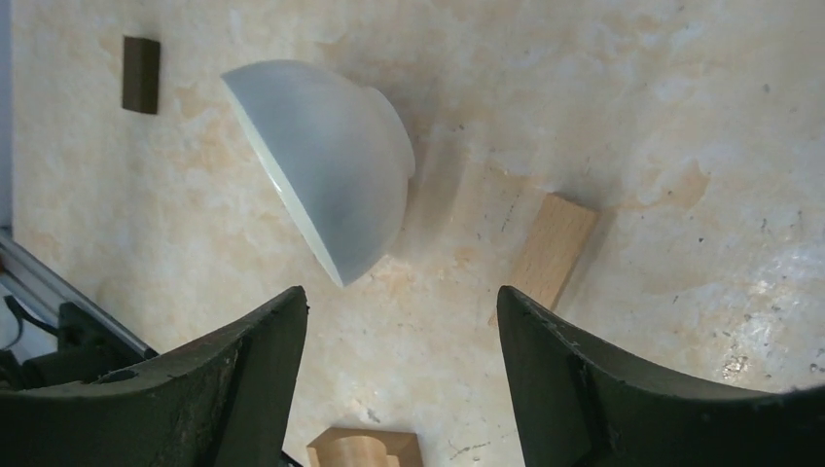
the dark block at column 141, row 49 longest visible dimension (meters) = 0.06
